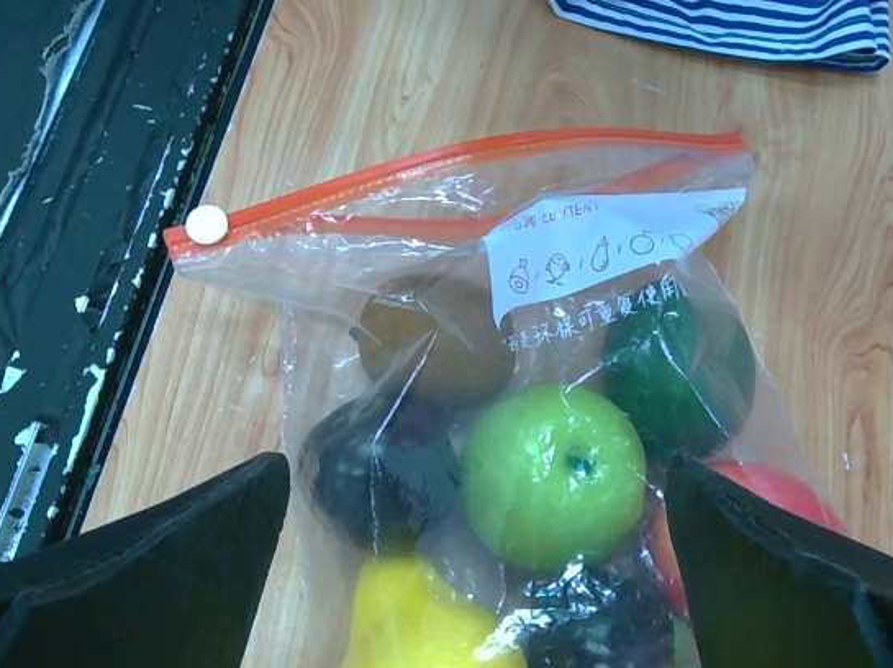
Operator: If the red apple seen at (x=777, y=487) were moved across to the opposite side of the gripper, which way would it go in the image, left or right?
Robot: Left.
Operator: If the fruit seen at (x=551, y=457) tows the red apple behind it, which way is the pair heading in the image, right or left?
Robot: Left.
